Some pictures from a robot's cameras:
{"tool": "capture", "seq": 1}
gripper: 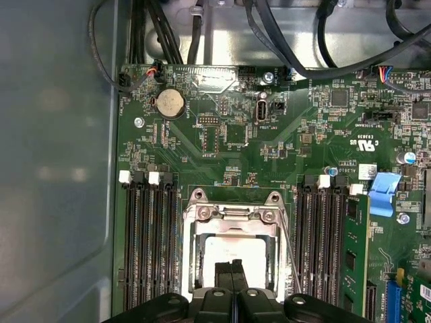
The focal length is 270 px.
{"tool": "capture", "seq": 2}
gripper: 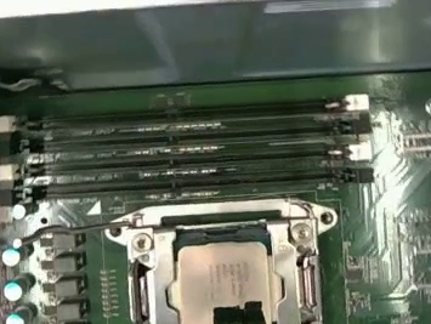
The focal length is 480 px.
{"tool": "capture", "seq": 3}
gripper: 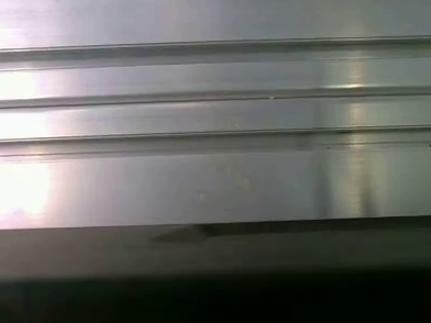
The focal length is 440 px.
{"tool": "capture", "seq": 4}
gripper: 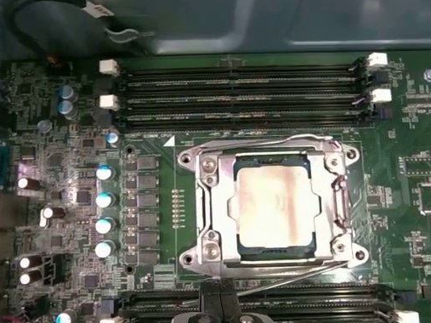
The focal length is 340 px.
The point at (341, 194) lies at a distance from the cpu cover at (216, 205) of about 6.9 centimeters.
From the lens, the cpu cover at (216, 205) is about 18.2 centimeters away.
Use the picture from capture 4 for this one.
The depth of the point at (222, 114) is 19.6 centimeters.
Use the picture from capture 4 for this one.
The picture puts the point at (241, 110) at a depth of 19.4 centimeters.
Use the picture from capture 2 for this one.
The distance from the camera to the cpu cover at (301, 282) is 21.2 centimeters.
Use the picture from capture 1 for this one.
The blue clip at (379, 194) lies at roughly 18.8 centimeters from the camera.
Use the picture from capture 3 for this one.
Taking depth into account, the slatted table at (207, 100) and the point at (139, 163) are 4.4 centimeters apart.
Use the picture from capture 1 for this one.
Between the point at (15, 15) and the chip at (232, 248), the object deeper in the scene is the chip at (232, 248).
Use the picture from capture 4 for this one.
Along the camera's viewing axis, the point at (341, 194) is 18.7 centimeters out.
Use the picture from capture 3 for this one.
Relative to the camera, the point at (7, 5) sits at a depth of 20.2 centimeters.
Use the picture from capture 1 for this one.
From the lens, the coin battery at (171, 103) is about 19.2 centimeters away.
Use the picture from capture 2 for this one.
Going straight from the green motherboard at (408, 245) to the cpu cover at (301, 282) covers 5.2 centimeters.
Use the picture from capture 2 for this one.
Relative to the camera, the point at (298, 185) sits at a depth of 21.6 centimeters.
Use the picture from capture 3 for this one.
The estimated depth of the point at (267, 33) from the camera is 20.7 centimeters.
